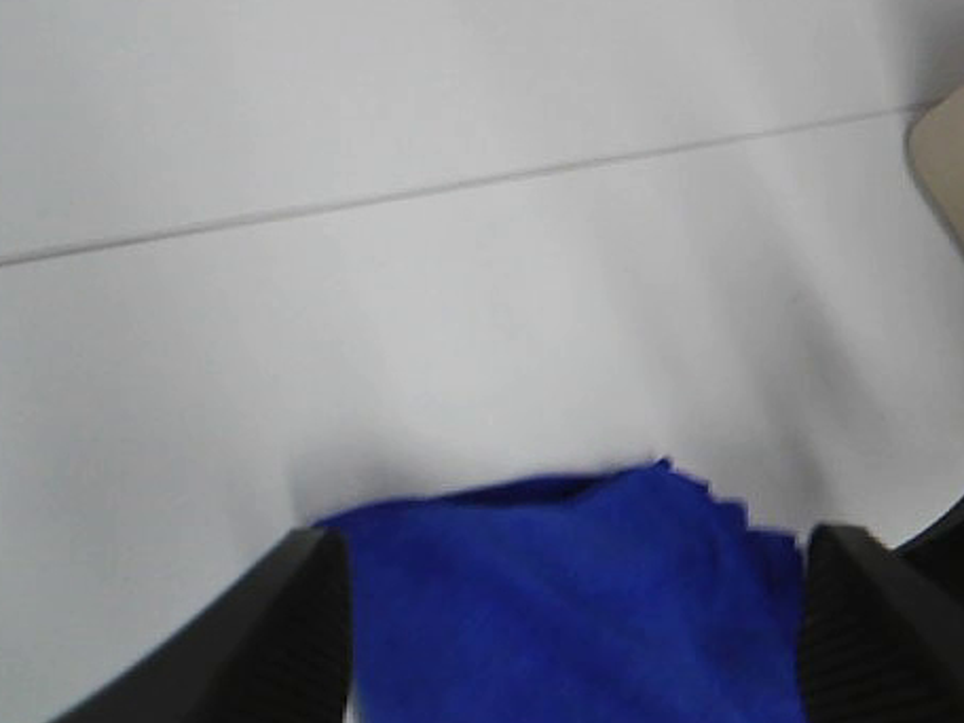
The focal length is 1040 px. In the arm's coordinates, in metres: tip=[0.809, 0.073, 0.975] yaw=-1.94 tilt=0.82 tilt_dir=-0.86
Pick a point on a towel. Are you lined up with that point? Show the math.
Towel: pixel (580, 662)
Spot straight below the gripper: (197, 658)
Gap right in the picture ≈ 0.114 m
Gap up in the picture ≈ -0.001 m
Picture right, in the arm's axes = (cos(yaw), sin(yaw)) = (cos(-1.94), sin(-1.94)) = (-0.361, -0.933)
Picture up, in the arm's axes = (-sin(yaw), cos(yaw)) = (0.933, -0.361)
Move = gap right × picture right + gap up × picture up = 0.114 × (-0.361, -0.933) + (-0.001) × (0.933, -0.361) = (-0.042, -0.106) m
Goal = tip + move = (0.809, 0.073) + (-0.042, -0.106) = (0.767, -0.033) m
Length of the move = √((-0.042)² + (-0.106)²) = 0.114 m
Lined up (within 0.02 m)? 0.114 ≥ 0.02, so no
